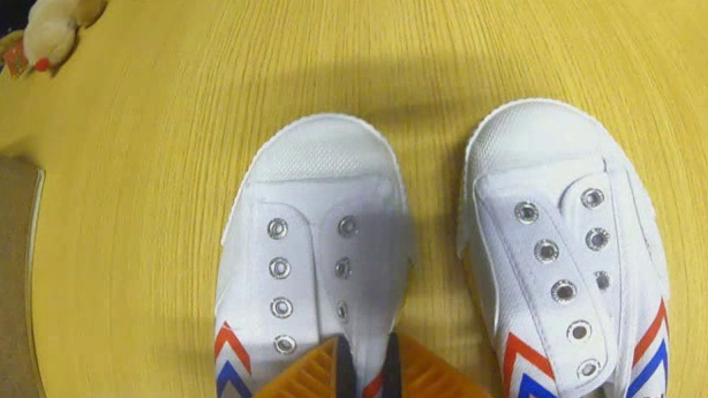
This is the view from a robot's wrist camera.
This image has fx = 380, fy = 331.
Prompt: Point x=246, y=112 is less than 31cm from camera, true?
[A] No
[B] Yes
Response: [B] Yes

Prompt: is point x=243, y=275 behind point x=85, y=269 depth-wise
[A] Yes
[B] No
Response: [B] No

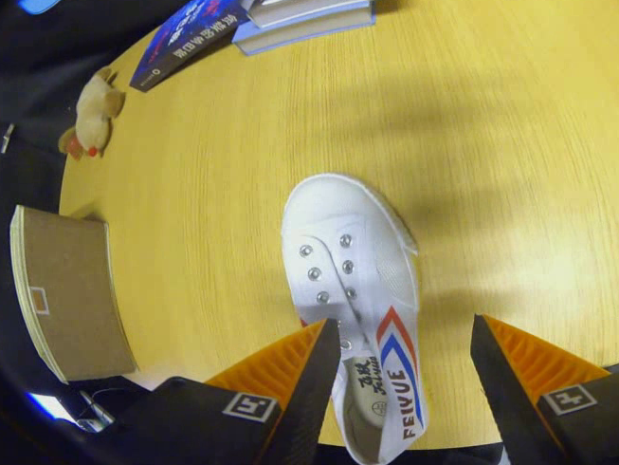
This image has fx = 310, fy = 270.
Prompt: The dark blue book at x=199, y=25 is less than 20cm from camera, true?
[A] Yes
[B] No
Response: [B] No

